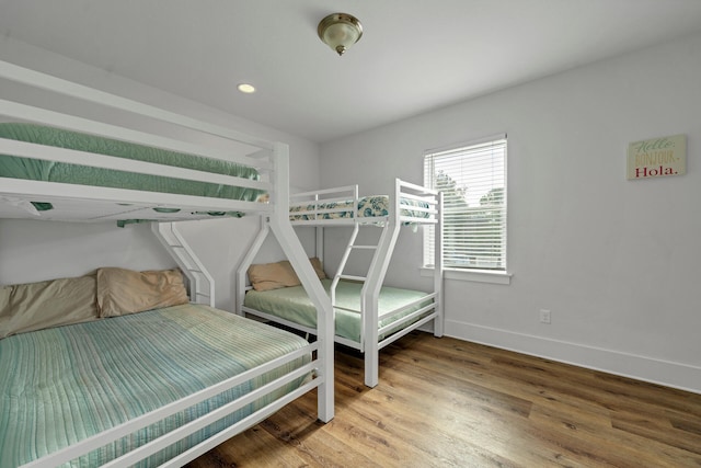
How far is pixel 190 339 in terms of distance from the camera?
168cm

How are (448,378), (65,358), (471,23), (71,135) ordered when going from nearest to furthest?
1. (71,135)
2. (65,358)
3. (471,23)
4. (448,378)

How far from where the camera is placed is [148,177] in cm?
113

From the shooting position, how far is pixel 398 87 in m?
2.51

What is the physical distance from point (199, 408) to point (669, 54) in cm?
345

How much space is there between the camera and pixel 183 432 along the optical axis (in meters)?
1.04

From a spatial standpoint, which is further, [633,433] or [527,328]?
[527,328]

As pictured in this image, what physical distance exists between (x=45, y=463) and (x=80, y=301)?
1.67 meters

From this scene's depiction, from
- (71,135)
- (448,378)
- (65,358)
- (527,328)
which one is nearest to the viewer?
(71,135)

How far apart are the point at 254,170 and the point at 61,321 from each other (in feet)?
5.69

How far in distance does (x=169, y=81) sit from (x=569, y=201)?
3431 millimetres

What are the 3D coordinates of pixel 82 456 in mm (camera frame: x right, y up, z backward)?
(-805, -669, -865)

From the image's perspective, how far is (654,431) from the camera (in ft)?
5.02

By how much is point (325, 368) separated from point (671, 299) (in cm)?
238

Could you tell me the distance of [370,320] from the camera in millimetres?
2016

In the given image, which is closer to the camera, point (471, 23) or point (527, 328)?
point (471, 23)

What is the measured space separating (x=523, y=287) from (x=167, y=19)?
10.6ft

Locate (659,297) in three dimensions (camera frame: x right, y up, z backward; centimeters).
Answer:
(215, -44, -200)

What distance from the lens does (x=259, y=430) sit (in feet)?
5.10

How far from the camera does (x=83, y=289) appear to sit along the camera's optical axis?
208 cm

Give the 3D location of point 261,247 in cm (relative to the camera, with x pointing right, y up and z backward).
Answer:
(-104, -15, -335)

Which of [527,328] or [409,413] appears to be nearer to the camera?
[409,413]

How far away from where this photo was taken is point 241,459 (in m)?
1.35
